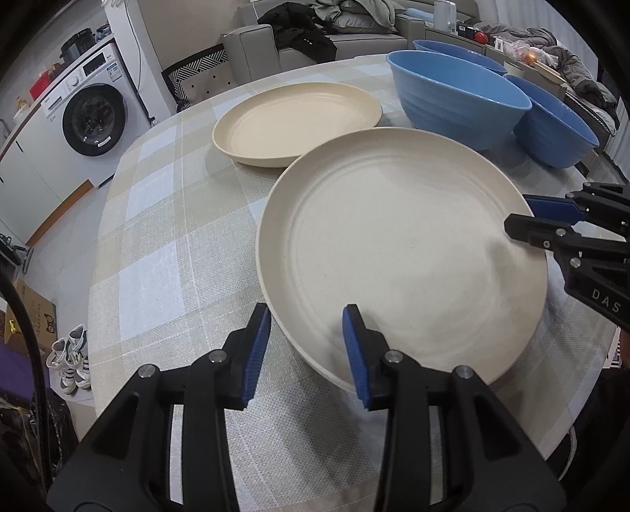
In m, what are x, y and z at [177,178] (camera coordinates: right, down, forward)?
(-0.187, -0.105, 0.308)

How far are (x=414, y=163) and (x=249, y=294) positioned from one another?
194 mm

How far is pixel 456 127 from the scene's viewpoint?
195 mm

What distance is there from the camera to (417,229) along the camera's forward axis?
0.19 m

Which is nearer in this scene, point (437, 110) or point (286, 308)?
point (286, 308)

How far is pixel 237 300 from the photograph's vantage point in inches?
7.54

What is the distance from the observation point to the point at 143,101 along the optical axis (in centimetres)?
131.4

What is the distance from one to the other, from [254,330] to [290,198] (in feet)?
0.41

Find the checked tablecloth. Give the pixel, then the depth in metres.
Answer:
(165, 244), 0.238 metres

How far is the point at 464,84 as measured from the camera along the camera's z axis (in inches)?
10.24

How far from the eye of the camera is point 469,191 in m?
0.19

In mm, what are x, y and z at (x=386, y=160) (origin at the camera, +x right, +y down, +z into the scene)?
(79, -86, 213)

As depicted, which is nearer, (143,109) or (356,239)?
(356,239)

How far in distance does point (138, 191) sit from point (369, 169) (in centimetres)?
34.7

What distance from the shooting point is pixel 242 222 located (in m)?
0.24

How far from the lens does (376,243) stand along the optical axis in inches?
7.33

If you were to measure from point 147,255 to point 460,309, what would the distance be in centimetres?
31.0

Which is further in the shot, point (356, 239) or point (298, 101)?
point (298, 101)
